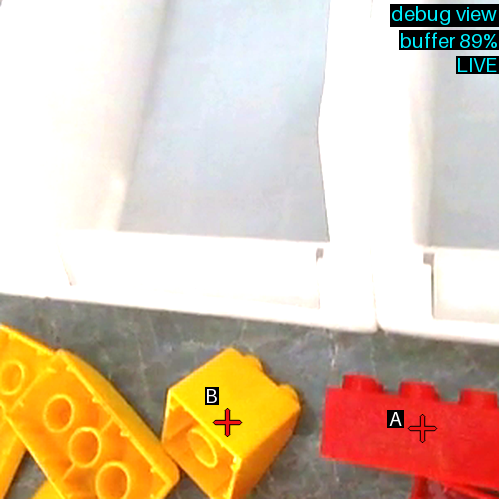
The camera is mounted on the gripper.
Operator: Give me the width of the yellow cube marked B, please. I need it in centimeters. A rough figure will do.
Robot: Roughly 4 centimetres.
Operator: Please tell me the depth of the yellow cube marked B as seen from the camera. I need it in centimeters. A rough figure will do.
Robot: Around 20 centimetres.
